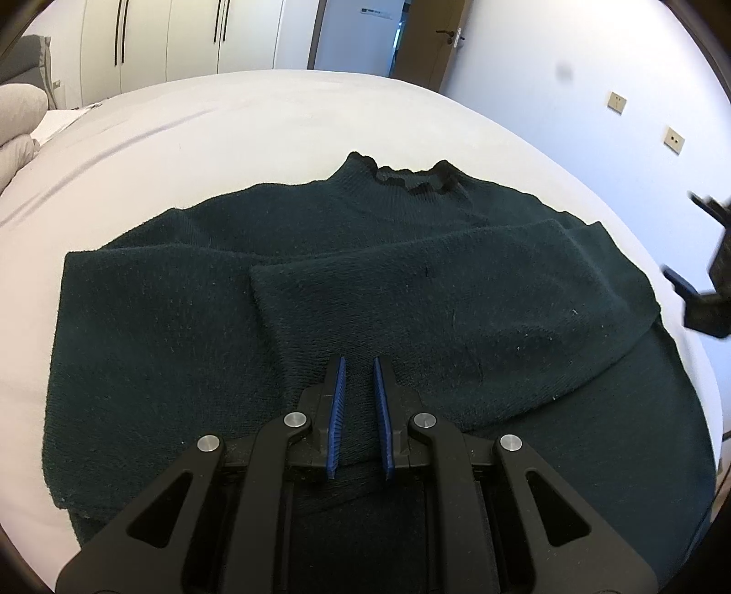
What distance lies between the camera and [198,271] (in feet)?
0.419

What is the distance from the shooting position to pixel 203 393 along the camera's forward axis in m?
0.098

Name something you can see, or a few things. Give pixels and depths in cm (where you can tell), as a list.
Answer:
- bed [273, 119]
- dark sweater [182, 329]: 11.1 cm

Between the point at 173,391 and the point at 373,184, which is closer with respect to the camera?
the point at 173,391

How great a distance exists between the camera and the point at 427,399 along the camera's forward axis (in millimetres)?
112

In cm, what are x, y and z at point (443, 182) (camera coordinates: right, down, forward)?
(8.1, -11.0, 24.6)

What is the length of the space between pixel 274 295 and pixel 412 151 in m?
0.292

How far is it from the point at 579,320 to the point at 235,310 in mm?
205

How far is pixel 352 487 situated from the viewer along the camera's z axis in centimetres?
8.7

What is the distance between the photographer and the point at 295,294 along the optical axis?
129 millimetres

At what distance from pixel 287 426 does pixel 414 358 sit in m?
0.068

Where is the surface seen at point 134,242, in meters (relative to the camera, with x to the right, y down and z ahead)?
(-0.148, -0.036, 0.140)

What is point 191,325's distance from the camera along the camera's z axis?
11.3 centimetres

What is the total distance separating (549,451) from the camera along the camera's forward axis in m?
0.098

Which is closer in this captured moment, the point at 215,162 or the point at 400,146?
the point at 215,162

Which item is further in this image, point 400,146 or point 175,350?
point 400,146

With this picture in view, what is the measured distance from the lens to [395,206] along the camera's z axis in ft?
0.677

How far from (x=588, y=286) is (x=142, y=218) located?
0.355 meters
